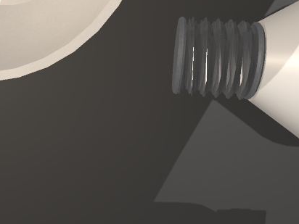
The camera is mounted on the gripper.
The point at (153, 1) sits 0.151 meters from the camera.
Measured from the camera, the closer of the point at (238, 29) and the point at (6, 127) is the point at (238, 29).
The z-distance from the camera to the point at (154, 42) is 0.153 meters.
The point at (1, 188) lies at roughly 0.165 meters from the camera.
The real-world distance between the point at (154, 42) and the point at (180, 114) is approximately 0.031 meters.
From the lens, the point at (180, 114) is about 0.158 meters away.
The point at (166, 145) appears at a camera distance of 0.160 meters.
